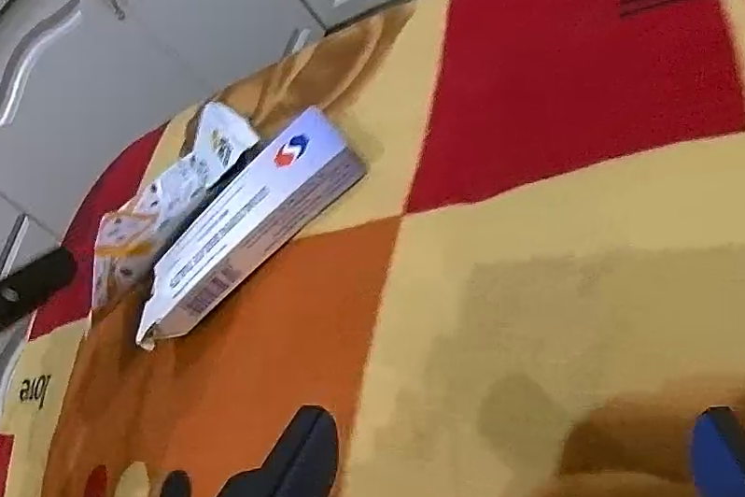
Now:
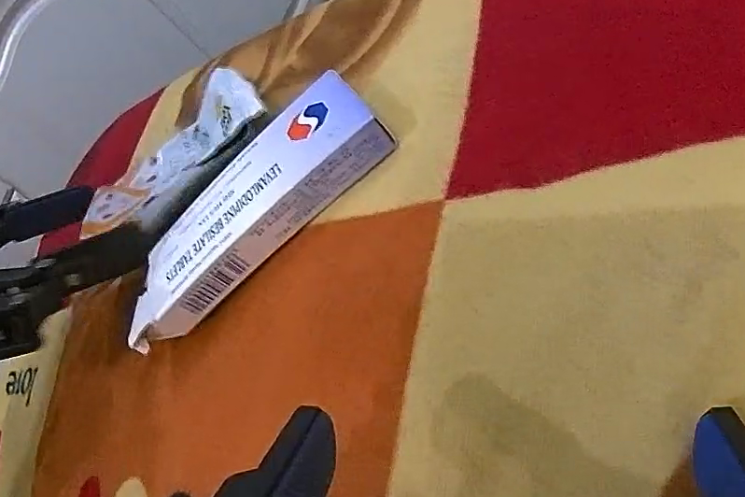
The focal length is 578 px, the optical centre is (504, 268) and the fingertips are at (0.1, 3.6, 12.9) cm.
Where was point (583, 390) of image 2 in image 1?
[512, 373]
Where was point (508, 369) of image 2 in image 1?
[452, 358]
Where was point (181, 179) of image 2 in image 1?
[186, 205]
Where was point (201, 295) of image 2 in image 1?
[199, 299]
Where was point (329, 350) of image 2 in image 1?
[305, 346]
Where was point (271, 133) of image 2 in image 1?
[260, 161]
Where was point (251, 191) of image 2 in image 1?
[243, 210]
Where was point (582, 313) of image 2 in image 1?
[511, 308]
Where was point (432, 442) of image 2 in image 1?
[391, 425]
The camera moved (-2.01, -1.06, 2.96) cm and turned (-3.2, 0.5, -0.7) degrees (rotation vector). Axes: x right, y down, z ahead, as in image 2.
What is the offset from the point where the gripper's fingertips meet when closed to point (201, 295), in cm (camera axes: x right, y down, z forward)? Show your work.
Same point in image 1: (199, 299)
Lens distortion: noticeable, but triangulation still works here
With the camera's turn undone = (199, 299) rotated by (3.2, -0.5, 0.7) degrees = (193, 263)
Parallax in y = 263 - 295 = -32 px
Pixels from centre = 263 - 268 = -5 px
Depth = (focal length * move down - pixels from centre * move ahead) / parallax = (578 * (-1.06) - (-5) * 2.96) / (-32) = (-612.68 - (-14.8)) / (-32) = -597.88 / (-32) = 18.7 cm
Right of the camera ≈ -10.9 cm
Down from the camera ≈ 1.0 cm
From the fingertips = (right, down, depth) - fingertips = (-10.9, 1.0, 18.7) - (0.1, 3.6, 12.9) = (-11.0, -2.6, 5.8) cm
Between the fingers? no
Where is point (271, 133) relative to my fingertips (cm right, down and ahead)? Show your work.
Same point in image 1: (260, 161)
Lens distortion: too large to triangulate
Depth by eye ≈ 20.8 cm
Right of the camera ≈ -9.1 cm
Down from the camera ≈ -5.3 cm
From the fingertips = (right, down, depth) - fingertips = (-9.1, -5.3, 20.8) - (0.1, 3.6, 12.9) = (-9.2, -8.9, 7.9) cm
Between the fingers? no
